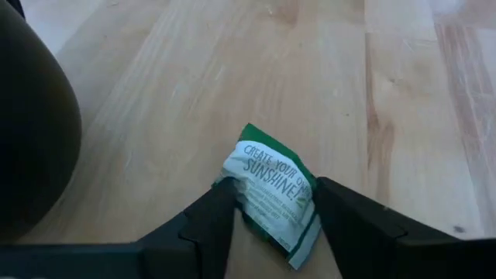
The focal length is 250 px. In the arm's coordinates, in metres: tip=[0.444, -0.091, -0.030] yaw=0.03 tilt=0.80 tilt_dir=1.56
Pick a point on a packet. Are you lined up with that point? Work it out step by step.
Packet: pixel (274, 184)
Where the gripper would land if lowered vertically: (273, 185)
Error right in the picture ~ -0.001 m
Error up in the picture ~ -0.002 m
Picture right, in the arm's axes = (cos(yaw), sin(yaw)) = (cos(0.03), sin(0.03)) = (1.000, 0.030)
Picture up, in the arm's axes = (-sin(yaw), cos(yaw)) = (-0.030, 1.000)
Move = error right * picture right + error up * picture up = -0.001 * (1.000, 0.030) + (-0.002) * (-0.030, 1.000) = (-0.001, -0.002) m
New position = tip + move = (0.444, -0.091) + (-0.001, -0.002) = (0.443, -0.093) m
Distance to move = sqrt((-0.001)**2 + (-0.002)**2) = 0.002 m
Lined up (within 0.02 m)? 0.002 < 0.02, so yes
